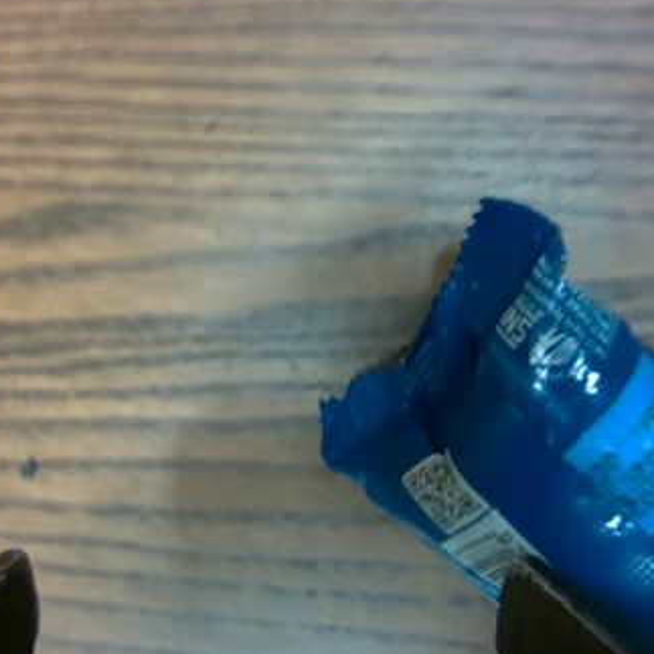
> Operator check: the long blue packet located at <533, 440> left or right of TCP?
right
